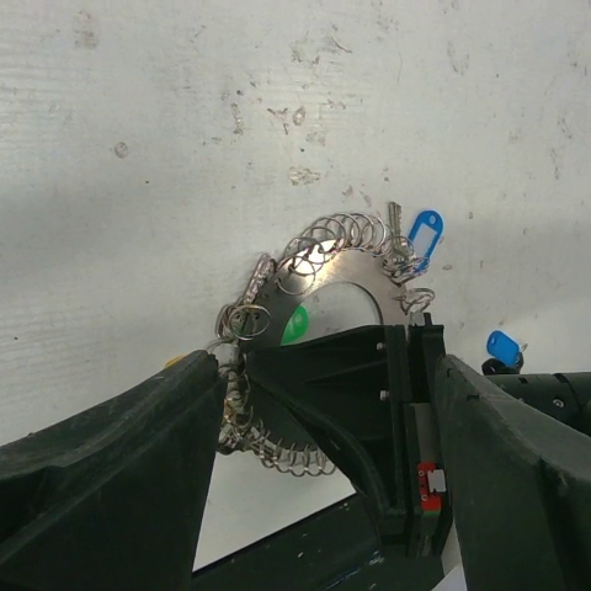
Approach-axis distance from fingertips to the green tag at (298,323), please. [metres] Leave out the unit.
0.112
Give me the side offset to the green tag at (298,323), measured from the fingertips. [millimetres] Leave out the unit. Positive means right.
-24
